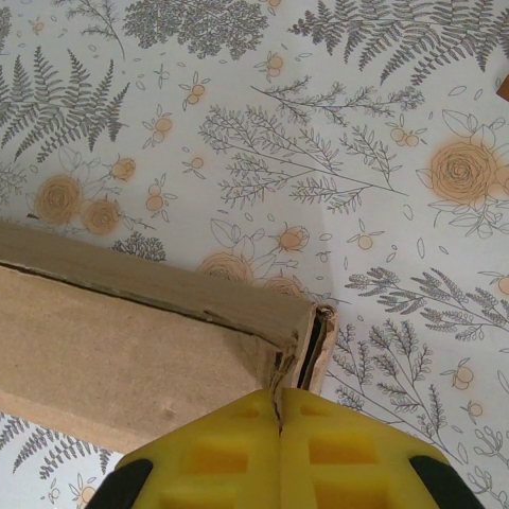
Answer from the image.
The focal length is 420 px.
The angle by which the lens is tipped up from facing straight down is 16°.
